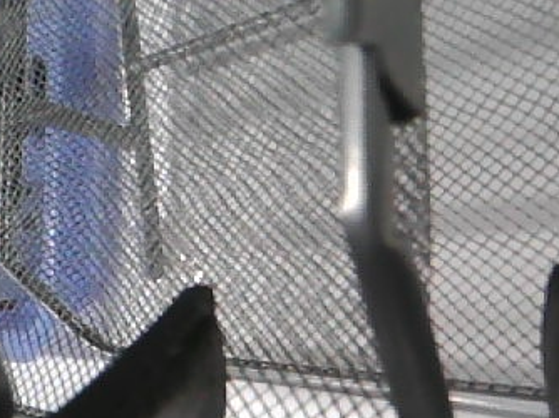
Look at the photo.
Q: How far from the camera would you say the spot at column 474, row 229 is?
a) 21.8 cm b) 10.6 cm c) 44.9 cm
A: a
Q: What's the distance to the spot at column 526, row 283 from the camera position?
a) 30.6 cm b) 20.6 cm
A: b
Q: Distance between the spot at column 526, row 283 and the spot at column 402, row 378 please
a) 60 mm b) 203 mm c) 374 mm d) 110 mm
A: d
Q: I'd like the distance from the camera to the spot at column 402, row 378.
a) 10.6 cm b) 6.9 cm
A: a
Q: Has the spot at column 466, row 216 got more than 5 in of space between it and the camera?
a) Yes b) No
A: a
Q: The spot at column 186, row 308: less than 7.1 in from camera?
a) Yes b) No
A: a
